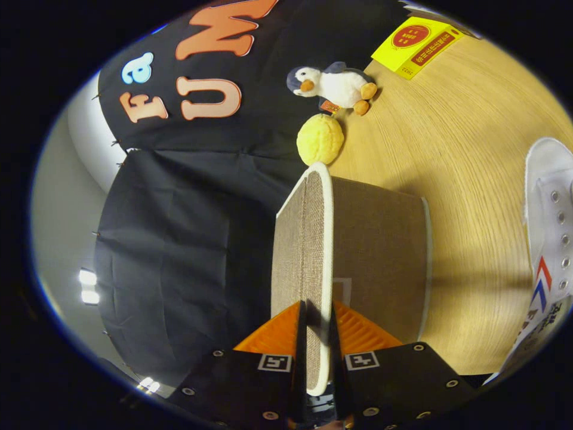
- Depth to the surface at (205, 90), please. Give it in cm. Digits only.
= 63.4
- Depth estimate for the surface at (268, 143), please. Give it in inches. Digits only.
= 41.7
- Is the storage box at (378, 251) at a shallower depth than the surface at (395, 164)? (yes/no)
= Yes
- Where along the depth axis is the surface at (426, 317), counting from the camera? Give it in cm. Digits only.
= 17.5
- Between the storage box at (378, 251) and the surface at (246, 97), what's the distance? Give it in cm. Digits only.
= 87.6
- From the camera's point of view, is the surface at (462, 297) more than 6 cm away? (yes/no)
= Yes
